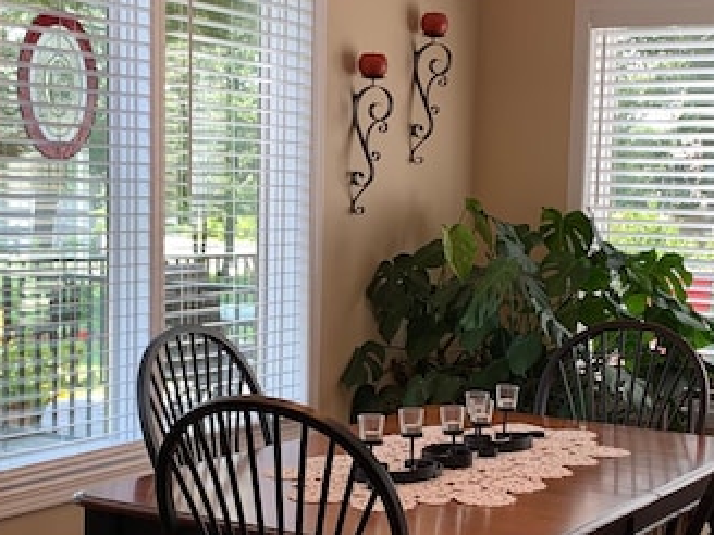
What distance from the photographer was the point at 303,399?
14.8 ft

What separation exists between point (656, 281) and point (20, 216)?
91.1 inches

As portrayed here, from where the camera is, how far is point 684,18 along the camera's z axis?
494cm

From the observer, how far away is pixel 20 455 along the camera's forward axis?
3.44m

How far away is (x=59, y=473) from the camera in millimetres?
3523

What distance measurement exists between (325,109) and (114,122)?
100 cm

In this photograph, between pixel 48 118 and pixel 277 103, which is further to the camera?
pixel 277 103

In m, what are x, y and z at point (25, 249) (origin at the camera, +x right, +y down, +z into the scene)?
(-0.84, -0.05, 3.43)

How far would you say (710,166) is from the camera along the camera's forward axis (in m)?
4.93

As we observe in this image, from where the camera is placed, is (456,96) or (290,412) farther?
(456,96)

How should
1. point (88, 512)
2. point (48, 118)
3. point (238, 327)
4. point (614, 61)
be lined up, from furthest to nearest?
point (614, 61) → point (238, 327) → point (48, 118) → point (88, 512)

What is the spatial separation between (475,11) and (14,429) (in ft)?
9.12

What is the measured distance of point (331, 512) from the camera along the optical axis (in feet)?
8.38

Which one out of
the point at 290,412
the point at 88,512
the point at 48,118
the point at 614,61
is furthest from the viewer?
the point at 614,61

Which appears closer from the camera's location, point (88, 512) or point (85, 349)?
point (88, 512)

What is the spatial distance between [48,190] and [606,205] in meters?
2.45

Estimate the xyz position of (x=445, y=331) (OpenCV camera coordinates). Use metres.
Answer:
(0.31, 0.23, 4.65)

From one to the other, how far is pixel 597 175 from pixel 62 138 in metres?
2.40

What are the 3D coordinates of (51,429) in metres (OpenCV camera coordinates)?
(-0.81, 0.43, 3.54)

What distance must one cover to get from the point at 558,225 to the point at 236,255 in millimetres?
1309

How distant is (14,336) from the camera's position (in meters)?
3.41

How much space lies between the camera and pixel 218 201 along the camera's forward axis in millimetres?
4082

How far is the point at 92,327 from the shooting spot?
3667 millimetres
